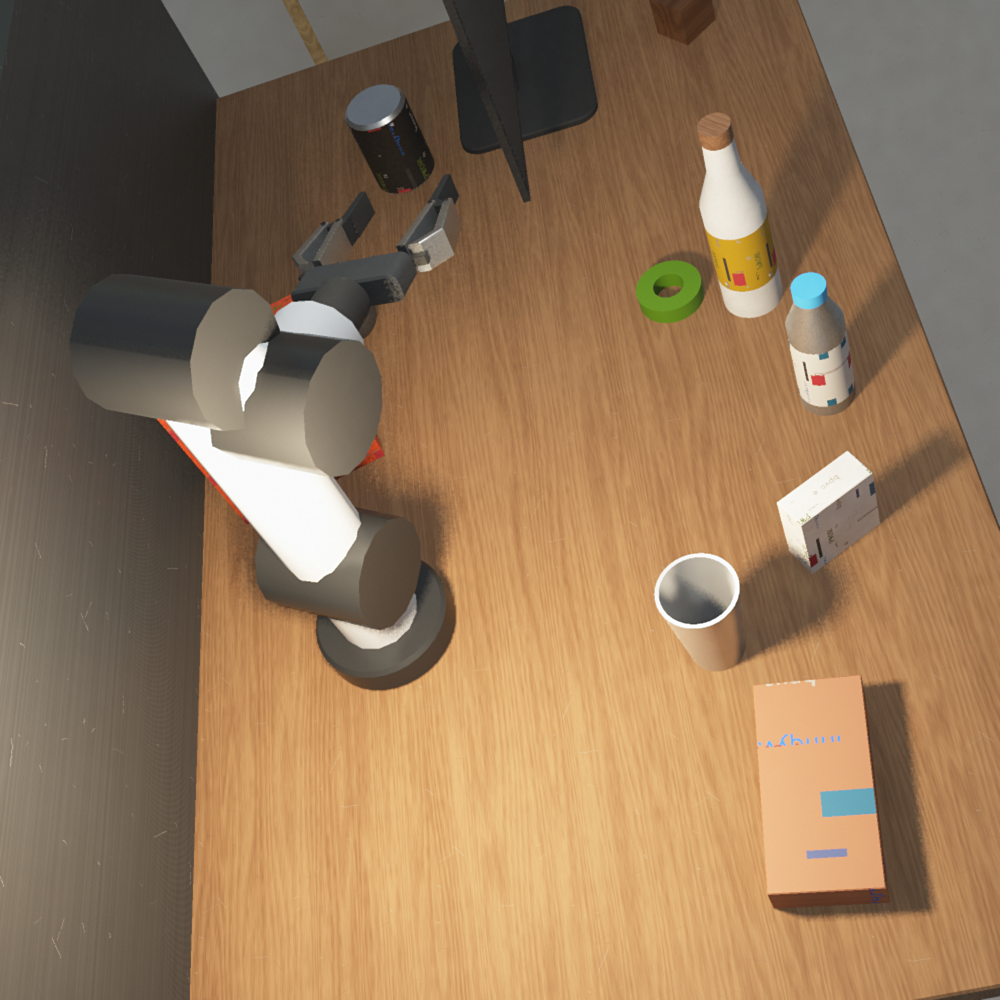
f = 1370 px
As the crow flies, the can at pixel (x=390, y=139) to the point at (x=842, y=817) is 92.6 centimeters.
From the viewpoint of this photo, the point at (x=766, y=700) is 111.5 centimeters away.
The camera is separated from the point at (x=842, y=817) by 104.5 centimeters.
In the real scene, the cup at pixel (x=703, y=601) and the box at pixel (x=818, y=794) are separated by 19.7 centimeters, point to point.
Of the cup at pixel (x=703, y=601) and the can at pixel (x=390, y=139), the one in front from the camera's view is the cup.
The camera is separated from the point at (x=506, y=54) by 154.9 centimeters.
Comparing the point at (x=471, y=100) and the point at (x=831, y=985), the smaller distance from the camera belongs to the point at (x=831, y=985).
For the box at pixel (x=818, y=794) versus the point at (x=419, y=23), the deeper object is the point at (x=419, y=23).
